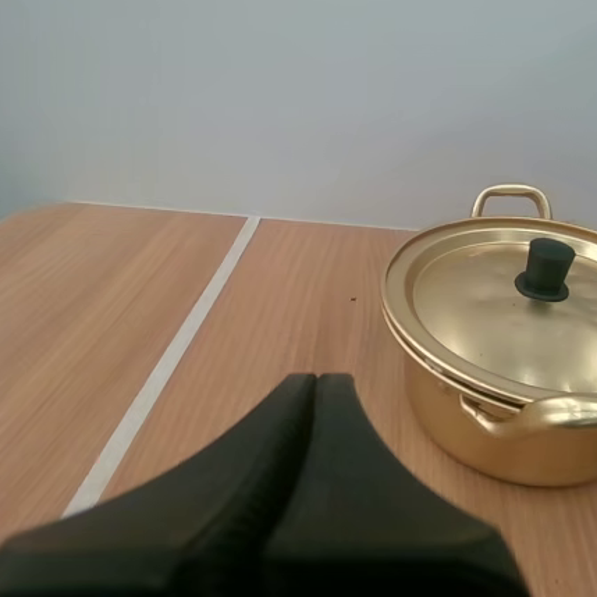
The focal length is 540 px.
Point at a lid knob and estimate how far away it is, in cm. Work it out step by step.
Pixel: (542, 283)
Opposite edges: (539, 300), (549, 238)
Apparent span = √((549 - 539)² + (300 - 238)²) = 63 px
True span ≈ 3.1 cm
Depth = focal length · true span / apparent span = 540 · 3.1 / 63 = 26.6 cm
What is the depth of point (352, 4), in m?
0.401
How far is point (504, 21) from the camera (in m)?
0.398
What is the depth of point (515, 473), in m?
0.254
